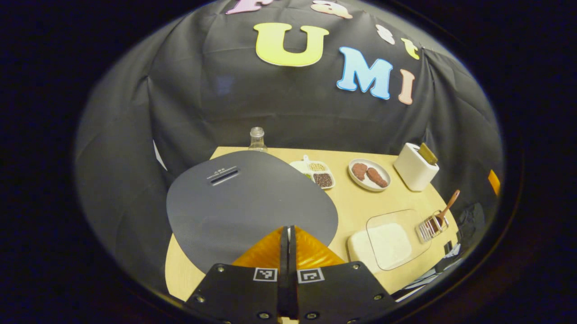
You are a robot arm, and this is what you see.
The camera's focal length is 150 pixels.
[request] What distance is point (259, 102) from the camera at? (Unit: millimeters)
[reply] 586 millimeters.
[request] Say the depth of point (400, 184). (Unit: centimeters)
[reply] 56.6 centimeters.
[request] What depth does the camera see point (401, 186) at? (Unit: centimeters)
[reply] 55.6 centimeters.
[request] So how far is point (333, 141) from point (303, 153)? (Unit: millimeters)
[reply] 212 millimeters.
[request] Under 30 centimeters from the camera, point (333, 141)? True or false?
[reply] False.
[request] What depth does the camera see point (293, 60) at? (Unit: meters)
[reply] 0.468 meters.
